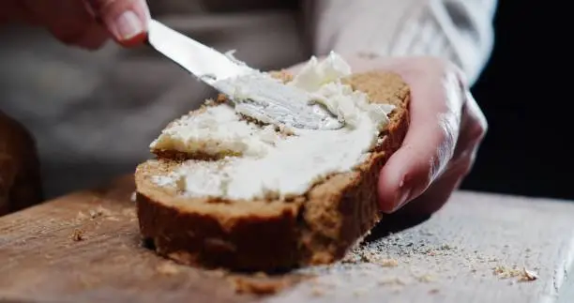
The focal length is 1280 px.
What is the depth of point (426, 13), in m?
0.707
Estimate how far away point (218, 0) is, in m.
0.742
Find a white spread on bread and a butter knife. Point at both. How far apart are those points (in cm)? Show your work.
White spread on bread: pixel (271, 146), depth ≈ 50.8 cm
Butter knife: pixel (243, 83), depth ≈ 55.9 cm
Offset across the image ≈ 3.0 cm
Depth offset = 55.9 - 50.8 = 5.1 cm
Distance = √(offset across the image² + depth offset²) = √(3.0² + 5.1²) = 5.9 cm
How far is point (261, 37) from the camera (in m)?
0.750
